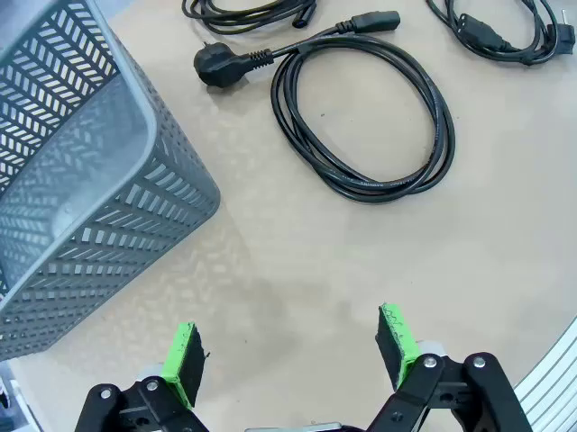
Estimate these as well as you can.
The surface at (61,14) has a depth from the camera of 20 centimeters.
As the crow flies, the surface at (210,387) to the surface at (61,14) is 35 centimeters.
The distance of the surface at (124,368) from the surface at (181,137) is about 21 centimeters.
For the surface at (181,137) versus the surface at (358,50), the deeper object is the surface at (358,50).
Seen from the camera, the surface at (135,107) lies at a depth of 29 centimeters.
The depth of the surface at (124,368) is 25 centimeters.
